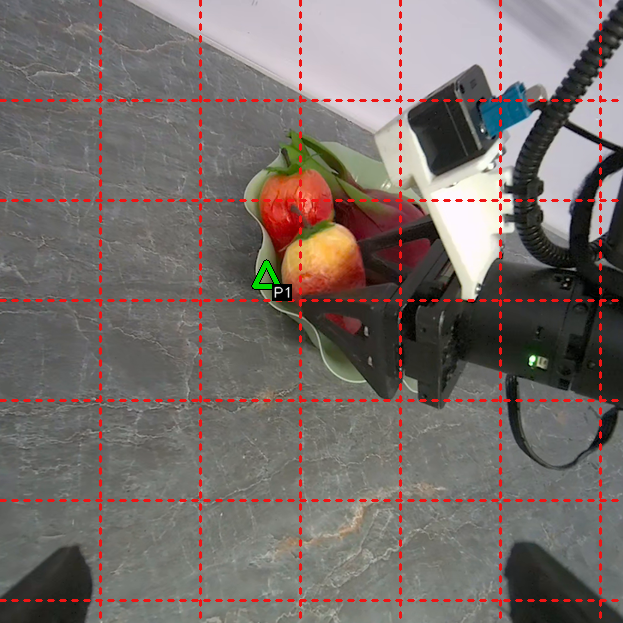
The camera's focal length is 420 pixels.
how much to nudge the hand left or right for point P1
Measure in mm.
left: 12

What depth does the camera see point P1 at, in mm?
307

